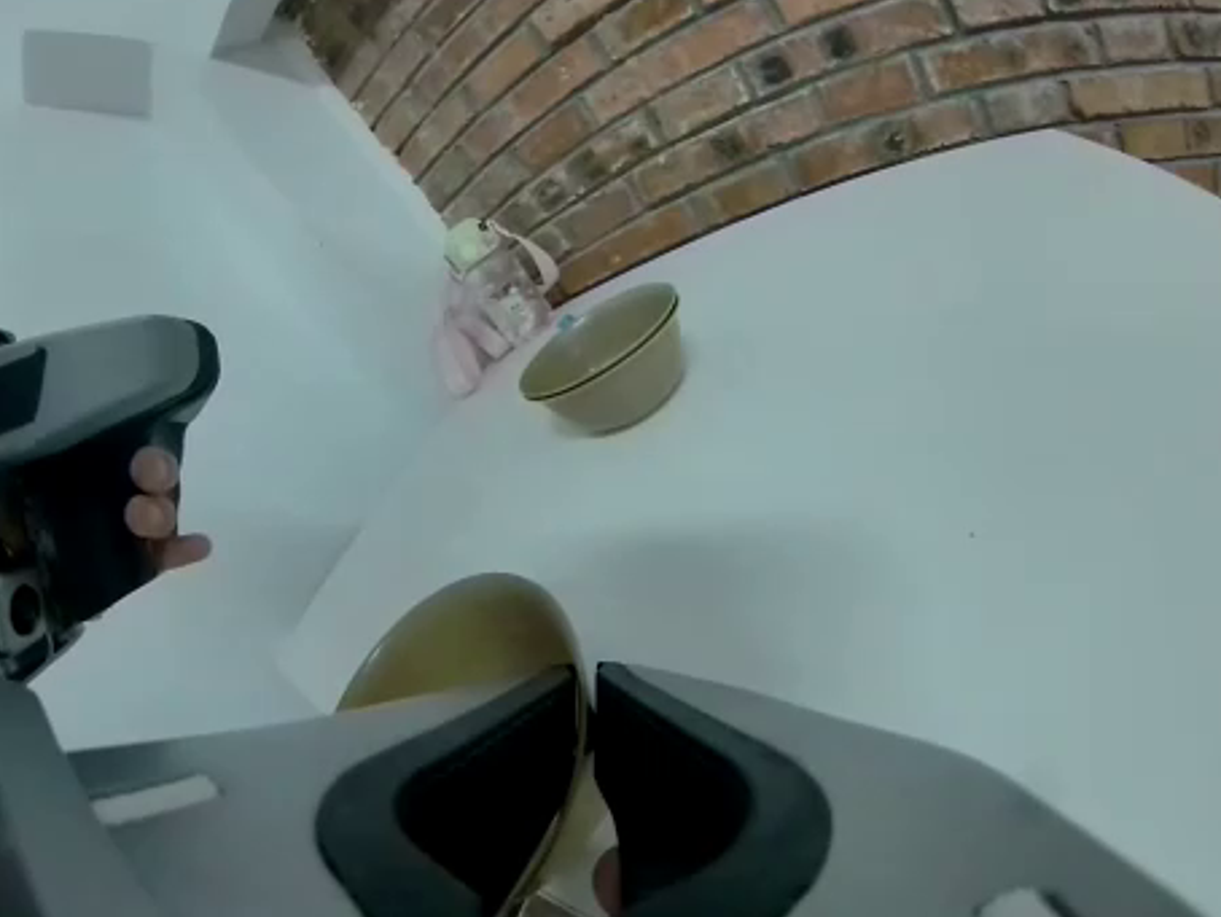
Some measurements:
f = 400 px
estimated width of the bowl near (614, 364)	0.09 meters.
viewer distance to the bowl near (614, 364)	0.21 meters.
